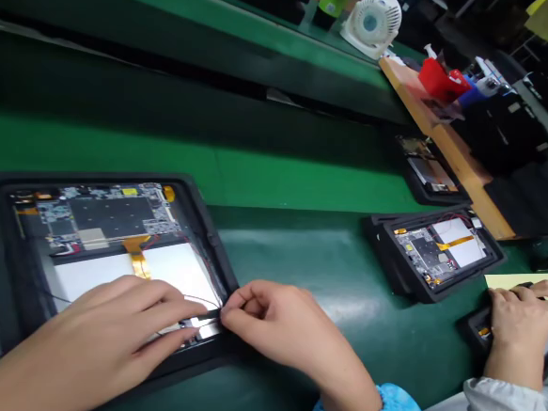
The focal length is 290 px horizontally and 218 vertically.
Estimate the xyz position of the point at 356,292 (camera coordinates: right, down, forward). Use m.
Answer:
(0.103, 0.146, 0.342)

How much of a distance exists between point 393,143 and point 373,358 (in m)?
0.549

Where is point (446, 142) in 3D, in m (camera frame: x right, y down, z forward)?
(0.396, -0.193, 0.656)

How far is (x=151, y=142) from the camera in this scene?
40.5 cm

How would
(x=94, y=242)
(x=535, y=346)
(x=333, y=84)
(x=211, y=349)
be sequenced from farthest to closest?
(x=333, y=84) → (x=535, y=346) → (x=94, y=242) → (x=211, y=349)

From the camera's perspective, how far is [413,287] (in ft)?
1.129

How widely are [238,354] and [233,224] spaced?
0.590 ft

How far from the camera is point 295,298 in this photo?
0.220 m

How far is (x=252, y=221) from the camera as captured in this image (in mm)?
363

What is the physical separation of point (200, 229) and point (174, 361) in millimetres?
155

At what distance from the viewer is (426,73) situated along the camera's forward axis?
33.72 inches

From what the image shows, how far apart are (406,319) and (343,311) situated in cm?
10.5

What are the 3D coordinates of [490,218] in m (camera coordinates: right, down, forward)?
(0.444, 0.031, 0.537)

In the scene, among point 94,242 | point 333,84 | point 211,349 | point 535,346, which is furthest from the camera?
point 333,84

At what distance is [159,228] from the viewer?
11.62 inches

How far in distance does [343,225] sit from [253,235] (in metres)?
0.137

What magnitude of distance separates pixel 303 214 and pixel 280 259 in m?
0.095

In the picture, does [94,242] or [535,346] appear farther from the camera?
[535,346]

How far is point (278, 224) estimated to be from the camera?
0.373 metres

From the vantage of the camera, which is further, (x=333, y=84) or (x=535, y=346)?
(x=333, y=84)

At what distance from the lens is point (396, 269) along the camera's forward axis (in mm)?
360

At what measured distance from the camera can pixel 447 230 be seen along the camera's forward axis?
0.423m
